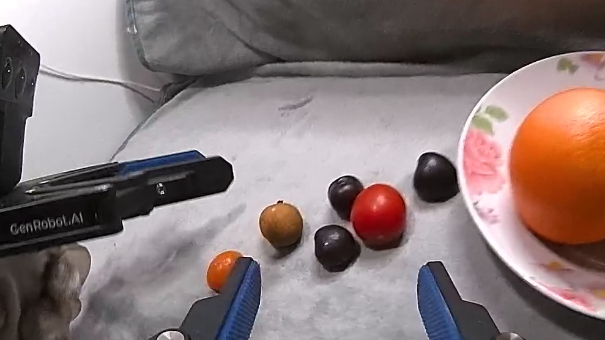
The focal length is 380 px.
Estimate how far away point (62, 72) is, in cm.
36.3
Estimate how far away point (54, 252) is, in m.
0.158
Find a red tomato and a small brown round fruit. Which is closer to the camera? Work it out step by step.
Red tomato: pixel (378, 215), depth ≈ 19.3 cm
Small brown round fruit: pixel (279, 224), depth ≈ 22.0 cm
Depths: 19.3 < 22.0
Answer: red tomato
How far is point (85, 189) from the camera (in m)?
0.123
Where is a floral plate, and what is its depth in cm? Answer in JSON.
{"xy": [592, 284], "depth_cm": 12.3}
